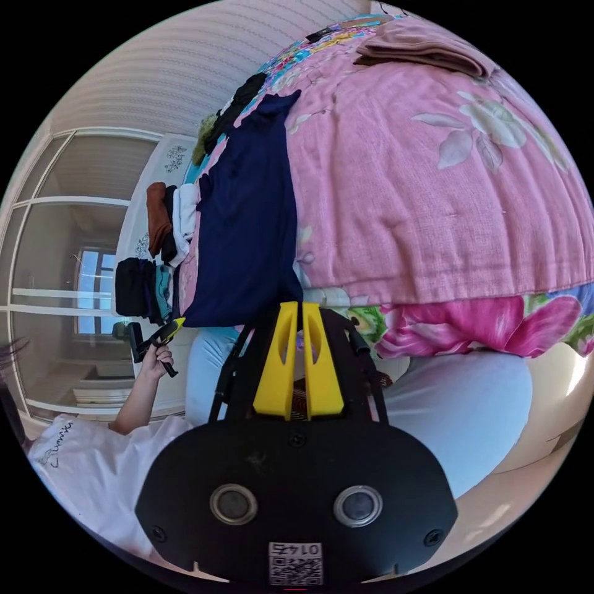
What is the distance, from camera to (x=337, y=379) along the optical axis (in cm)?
6.9

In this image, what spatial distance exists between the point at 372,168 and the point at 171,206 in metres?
0.802

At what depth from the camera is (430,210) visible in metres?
0.093

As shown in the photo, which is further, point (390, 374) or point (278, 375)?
point (390, 374)

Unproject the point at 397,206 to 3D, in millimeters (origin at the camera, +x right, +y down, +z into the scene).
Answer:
(76, -75, 109)

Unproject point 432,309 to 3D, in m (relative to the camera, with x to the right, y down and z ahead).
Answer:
(0.105, 0.005, 0.111)

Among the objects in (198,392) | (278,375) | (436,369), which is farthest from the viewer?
(198,392)

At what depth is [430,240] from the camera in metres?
0.097

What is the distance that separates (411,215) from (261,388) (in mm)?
145

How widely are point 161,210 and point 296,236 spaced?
2.336 ft

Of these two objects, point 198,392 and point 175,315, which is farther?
point 175,315

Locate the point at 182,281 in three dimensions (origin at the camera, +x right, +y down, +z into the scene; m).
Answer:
(-0.509, -0.099, 0.662)

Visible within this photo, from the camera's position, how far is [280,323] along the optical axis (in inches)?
3.91

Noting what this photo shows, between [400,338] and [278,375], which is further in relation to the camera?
[400,338]

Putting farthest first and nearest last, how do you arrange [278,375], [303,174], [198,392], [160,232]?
1. [160,232]
2. [198,392]
3. [303,174]
4. [278,375]

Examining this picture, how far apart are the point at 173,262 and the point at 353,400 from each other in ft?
2.973

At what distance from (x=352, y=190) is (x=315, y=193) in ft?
0.169

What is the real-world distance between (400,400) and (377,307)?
105mm

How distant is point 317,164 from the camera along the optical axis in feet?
0.558

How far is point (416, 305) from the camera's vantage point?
0.392 ft

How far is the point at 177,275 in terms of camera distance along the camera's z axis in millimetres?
752

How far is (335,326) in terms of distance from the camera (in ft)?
0.314

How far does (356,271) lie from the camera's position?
14.7 centimetres
